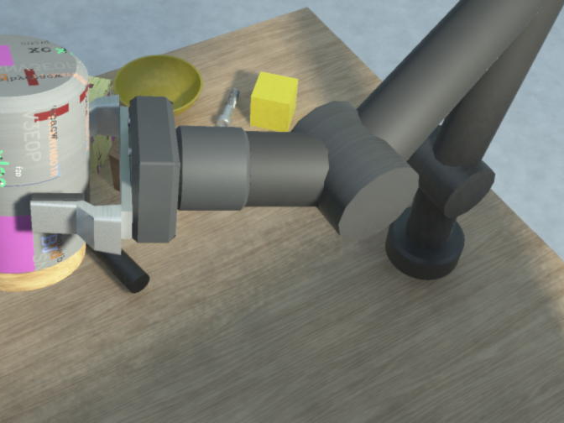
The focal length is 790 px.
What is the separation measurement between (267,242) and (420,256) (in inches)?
6.72

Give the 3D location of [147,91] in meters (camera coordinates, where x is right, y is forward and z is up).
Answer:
(-0.173, 1.018, 0.154)

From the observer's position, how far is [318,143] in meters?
0.498

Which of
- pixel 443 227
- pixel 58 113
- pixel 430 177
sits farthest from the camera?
pixel 443 227

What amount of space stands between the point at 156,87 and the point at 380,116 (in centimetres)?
57.0

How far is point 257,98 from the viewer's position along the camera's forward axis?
95.9 cm

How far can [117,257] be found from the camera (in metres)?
0.823

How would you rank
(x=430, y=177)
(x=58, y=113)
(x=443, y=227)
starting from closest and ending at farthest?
(x=58, y=113) → (x=430, y=177) → (x=443, y=227)

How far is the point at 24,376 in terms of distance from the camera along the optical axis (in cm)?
75.8

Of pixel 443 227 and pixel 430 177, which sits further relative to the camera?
pixel 443 227

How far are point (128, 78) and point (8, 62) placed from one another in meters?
0.579

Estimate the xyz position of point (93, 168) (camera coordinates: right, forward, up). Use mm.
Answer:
(-219, 919, 50)

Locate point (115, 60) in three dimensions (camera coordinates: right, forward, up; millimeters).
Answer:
(-490, 2328, 443)

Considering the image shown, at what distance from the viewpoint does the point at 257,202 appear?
19.57 inches

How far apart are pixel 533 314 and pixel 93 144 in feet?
1.703

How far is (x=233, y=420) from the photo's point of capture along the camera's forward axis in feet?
2.433

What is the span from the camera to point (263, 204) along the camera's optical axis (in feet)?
1.640

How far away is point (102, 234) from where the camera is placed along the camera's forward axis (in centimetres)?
43.3

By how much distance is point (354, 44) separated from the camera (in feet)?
8.021

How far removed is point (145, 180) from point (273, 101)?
52.3cm

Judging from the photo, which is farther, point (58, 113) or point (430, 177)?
point (430, 177)

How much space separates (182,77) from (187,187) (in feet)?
1.884
